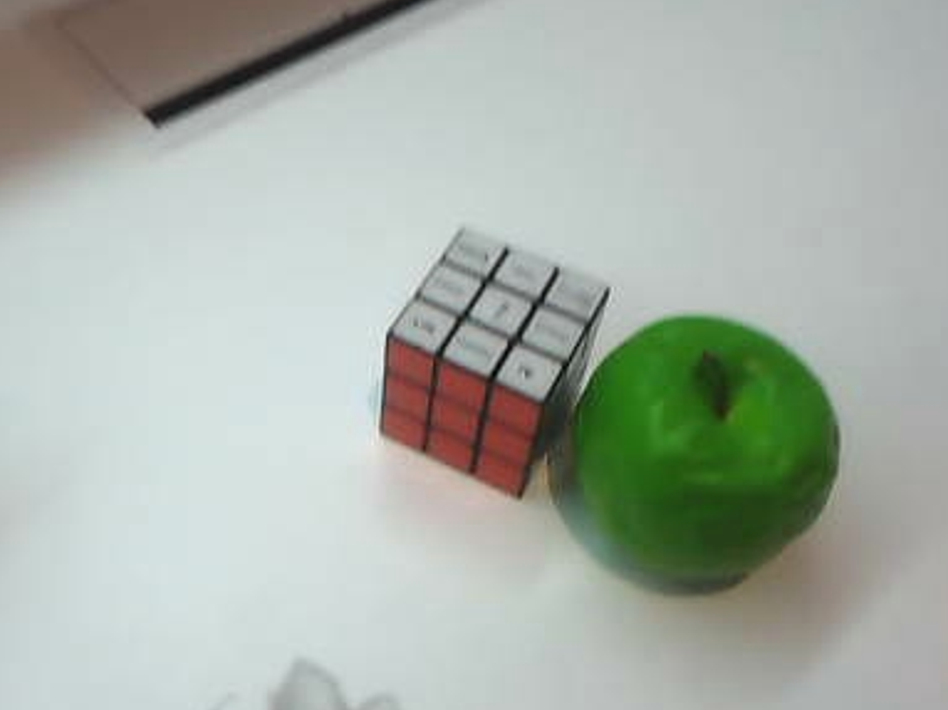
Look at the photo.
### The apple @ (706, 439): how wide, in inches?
3.2 inches

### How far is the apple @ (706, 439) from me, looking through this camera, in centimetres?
33.0 centimetres

